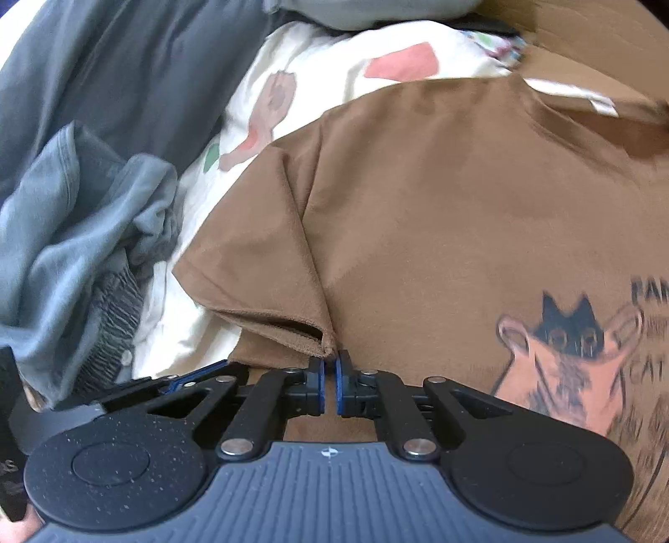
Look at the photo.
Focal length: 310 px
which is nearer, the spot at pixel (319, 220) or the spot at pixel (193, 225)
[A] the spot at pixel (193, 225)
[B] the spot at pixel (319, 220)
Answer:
B
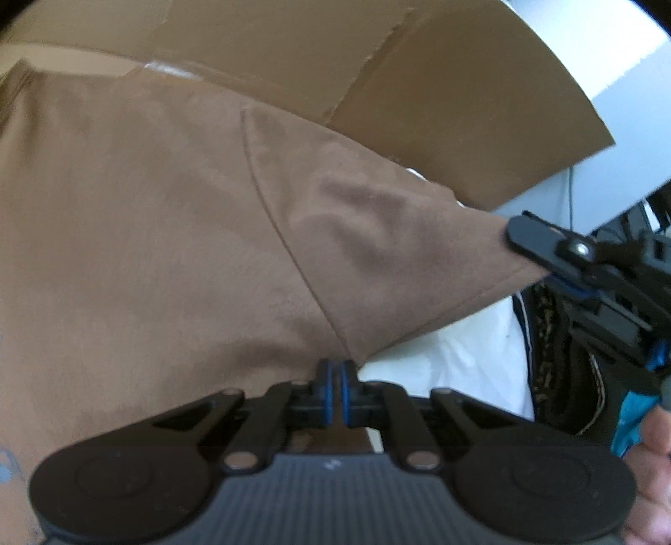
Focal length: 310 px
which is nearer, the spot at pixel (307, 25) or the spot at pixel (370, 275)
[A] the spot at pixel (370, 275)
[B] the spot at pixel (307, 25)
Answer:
A
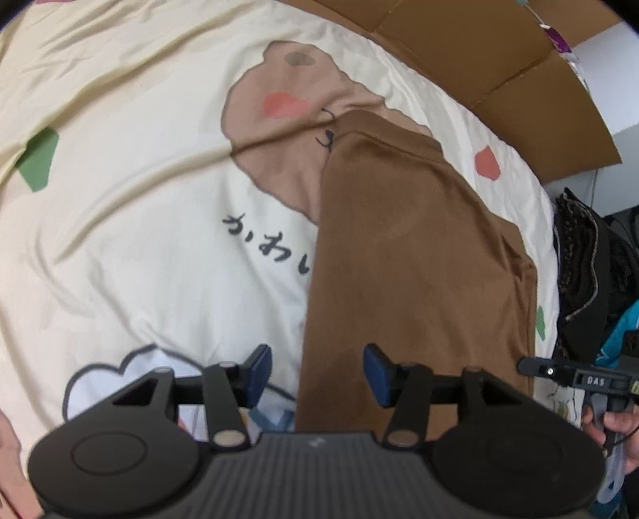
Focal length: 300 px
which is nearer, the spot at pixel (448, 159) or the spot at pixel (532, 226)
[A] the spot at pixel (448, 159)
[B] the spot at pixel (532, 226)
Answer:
A
